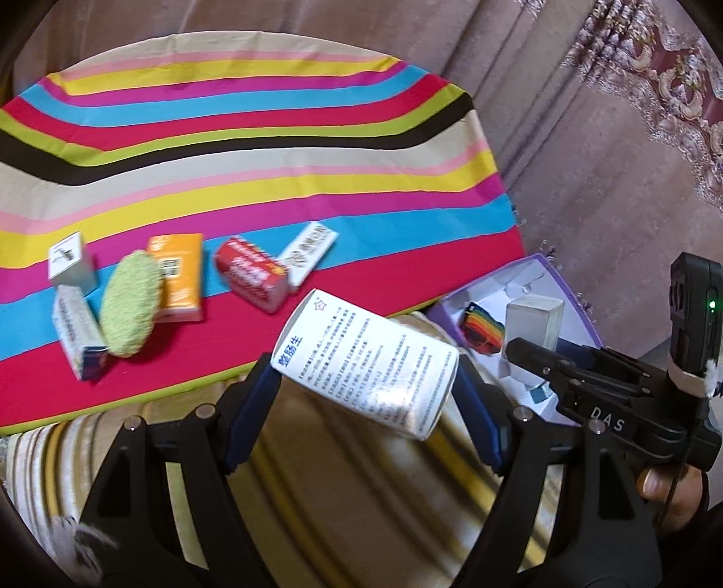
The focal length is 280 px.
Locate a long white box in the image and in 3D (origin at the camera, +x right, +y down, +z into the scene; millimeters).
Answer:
[310, 251], at (-50, -28, 246)

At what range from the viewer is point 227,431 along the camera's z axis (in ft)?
0.216

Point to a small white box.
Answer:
(68, 260)

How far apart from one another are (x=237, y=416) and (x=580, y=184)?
1139 millimetres

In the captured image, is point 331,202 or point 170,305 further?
point 331,202

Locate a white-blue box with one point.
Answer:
(77, 335)

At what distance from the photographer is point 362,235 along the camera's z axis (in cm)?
30.7

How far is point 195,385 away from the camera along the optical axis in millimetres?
159

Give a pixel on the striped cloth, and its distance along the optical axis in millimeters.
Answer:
(271, 158), 343 millimeters

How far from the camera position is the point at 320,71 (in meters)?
0.489

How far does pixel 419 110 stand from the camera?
1.622 feet

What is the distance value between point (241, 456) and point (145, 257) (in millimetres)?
156

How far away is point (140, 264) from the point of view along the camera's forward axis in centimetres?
14.3

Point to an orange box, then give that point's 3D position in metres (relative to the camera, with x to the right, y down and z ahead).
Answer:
(179,276), at (-0.139, -0.004, 0.174)

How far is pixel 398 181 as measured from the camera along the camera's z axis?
1.350 feet

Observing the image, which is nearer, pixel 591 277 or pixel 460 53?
pixel 460 53

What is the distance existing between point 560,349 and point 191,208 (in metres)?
0.370

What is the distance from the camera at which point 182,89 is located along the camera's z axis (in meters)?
0.348

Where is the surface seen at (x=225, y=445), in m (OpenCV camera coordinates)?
(-0.040, 0.047, 0.062)

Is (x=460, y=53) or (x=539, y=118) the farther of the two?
(x=539, y=118)

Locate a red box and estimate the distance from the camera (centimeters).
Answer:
(251, 274), 18.4 centimeters

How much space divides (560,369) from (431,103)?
1.800 feet

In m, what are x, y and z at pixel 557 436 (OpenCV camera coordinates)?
(0.060, 0.048, 0.061)
